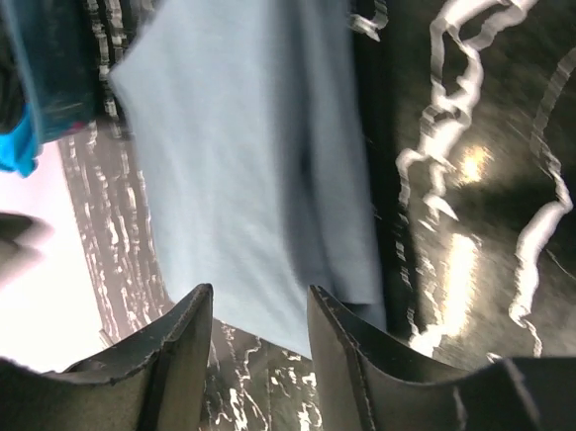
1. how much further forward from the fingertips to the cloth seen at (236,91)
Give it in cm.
Looks like 9.6 cm.
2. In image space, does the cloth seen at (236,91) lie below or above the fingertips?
In the photo, the cloth seen at (236,91) is above the fingertips.
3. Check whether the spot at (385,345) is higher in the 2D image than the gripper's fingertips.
No.
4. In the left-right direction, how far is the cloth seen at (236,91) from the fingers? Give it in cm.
Roughly 1.1 cm left.
